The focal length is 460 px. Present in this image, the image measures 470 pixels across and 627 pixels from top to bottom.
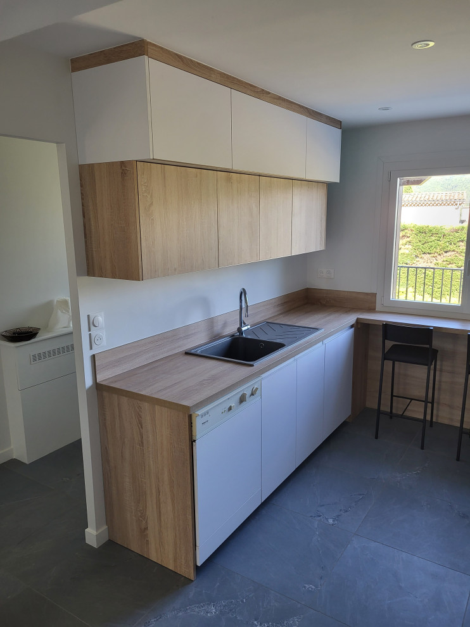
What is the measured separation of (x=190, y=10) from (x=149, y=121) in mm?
477

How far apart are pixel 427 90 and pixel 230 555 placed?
9.28 ft

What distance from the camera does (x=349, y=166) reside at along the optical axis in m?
3.96

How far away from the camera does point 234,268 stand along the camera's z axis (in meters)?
3.33

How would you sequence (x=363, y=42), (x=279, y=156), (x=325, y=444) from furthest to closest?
(x=325, y=444) → (x=279, y=156) → (x=363, y=42)

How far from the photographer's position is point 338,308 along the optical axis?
13.5 feet

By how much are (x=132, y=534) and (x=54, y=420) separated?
1348 millimetres

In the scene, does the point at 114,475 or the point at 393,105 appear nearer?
the point at 114,475

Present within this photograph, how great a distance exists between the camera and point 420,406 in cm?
396

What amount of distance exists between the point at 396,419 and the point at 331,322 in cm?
111

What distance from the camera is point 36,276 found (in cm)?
343

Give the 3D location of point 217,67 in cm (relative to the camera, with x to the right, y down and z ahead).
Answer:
(-9, -121, 228)

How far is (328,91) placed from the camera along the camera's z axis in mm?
2738

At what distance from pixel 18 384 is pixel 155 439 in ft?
4.91

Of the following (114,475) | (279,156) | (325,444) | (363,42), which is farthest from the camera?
(325,444)

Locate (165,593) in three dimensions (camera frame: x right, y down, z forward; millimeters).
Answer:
(-321, 1295, 2148)

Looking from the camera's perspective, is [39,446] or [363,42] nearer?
[363,42]

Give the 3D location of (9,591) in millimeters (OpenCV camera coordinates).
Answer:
(-1056, 1306, 2176)

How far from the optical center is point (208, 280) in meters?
3.08

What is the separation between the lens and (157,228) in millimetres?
2176

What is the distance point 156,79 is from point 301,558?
238cm

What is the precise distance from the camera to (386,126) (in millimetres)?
3742

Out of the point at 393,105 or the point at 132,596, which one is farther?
the point at 393,105
